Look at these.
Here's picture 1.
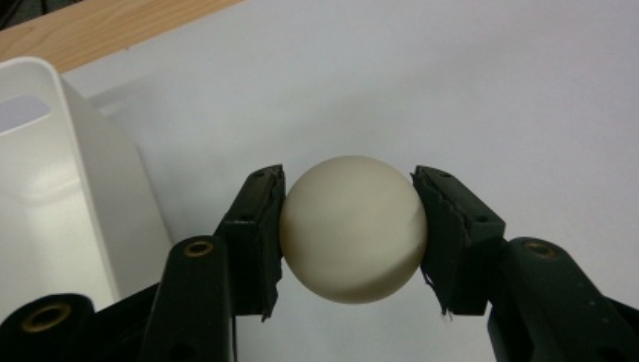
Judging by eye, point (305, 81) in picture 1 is 27.4 cm from the camera.
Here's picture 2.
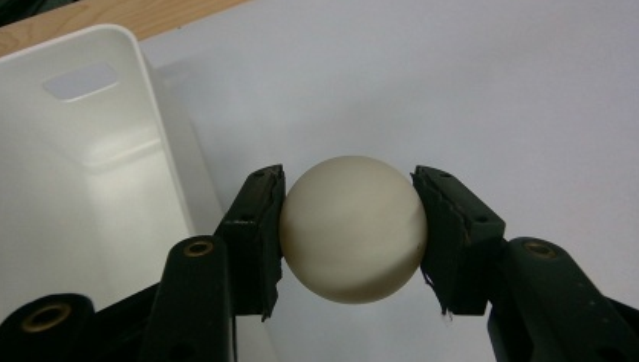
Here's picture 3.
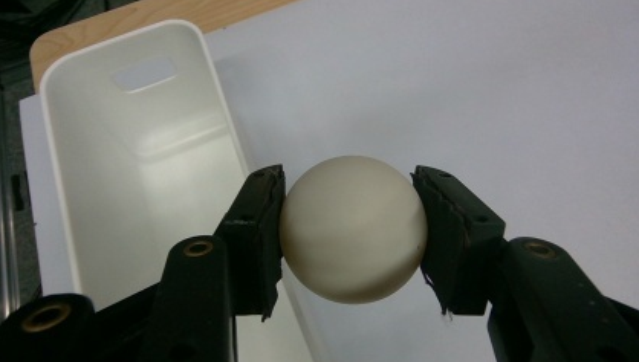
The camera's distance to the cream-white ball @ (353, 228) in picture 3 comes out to 8.7 cm.
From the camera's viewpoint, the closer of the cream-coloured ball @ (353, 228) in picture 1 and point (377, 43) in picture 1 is the cream-coloured ball @ (353, 228) in picture 1.
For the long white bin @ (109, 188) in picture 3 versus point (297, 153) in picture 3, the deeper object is point (297, 153) in picture 3.
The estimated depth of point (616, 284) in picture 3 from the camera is 22.9 cm.
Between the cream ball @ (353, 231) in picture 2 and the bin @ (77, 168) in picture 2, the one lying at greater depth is the bin.
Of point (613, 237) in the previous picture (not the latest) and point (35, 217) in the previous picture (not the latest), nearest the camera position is point (35, 217) in the previous picture (not the latest).
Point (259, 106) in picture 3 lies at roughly 28.2 cm from the camera.
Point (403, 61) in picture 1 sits 28.0 cm from the camera.
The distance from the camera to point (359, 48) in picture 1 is 28.4 cm.
